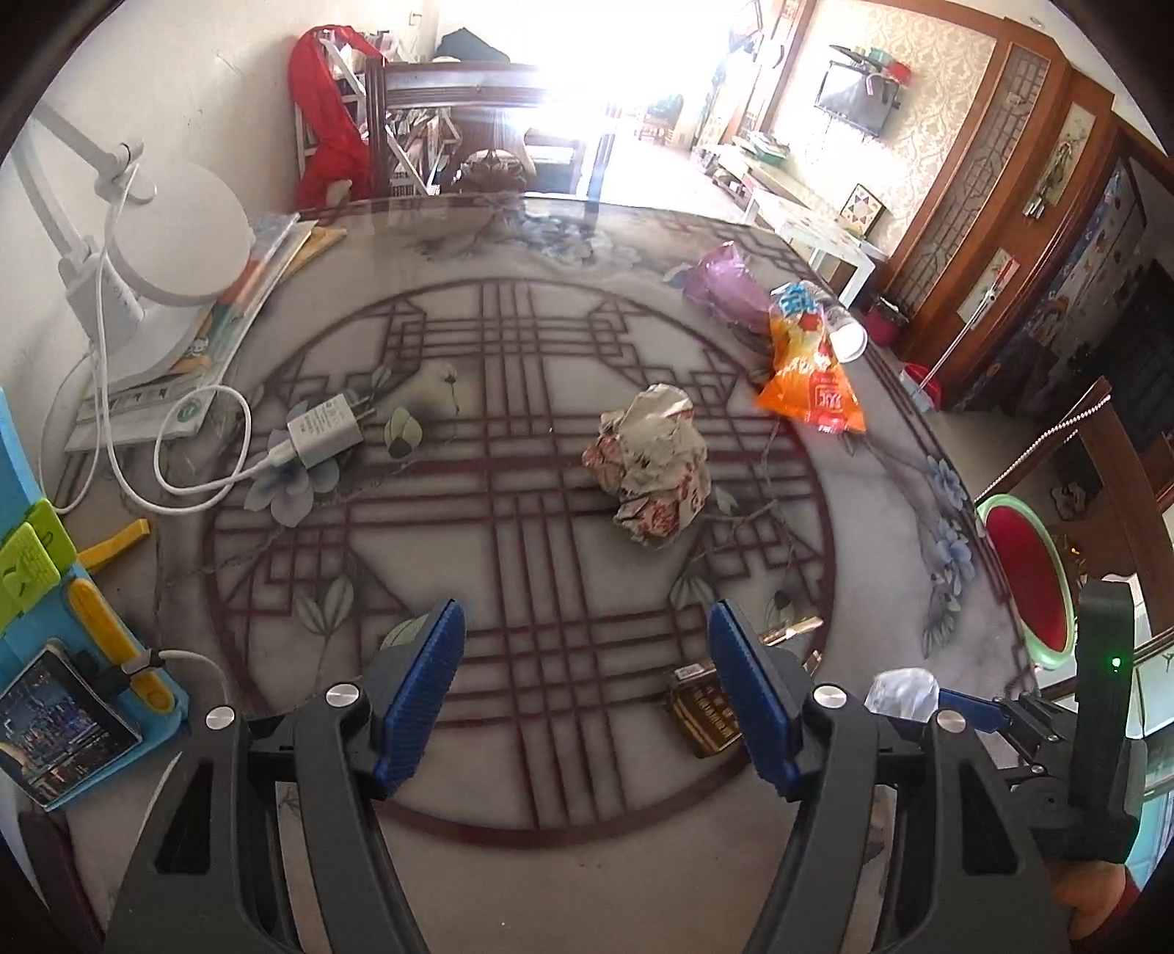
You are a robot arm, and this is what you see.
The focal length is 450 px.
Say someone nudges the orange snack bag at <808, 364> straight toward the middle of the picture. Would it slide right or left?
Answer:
left
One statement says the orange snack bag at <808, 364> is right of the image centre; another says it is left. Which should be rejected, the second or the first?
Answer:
the second
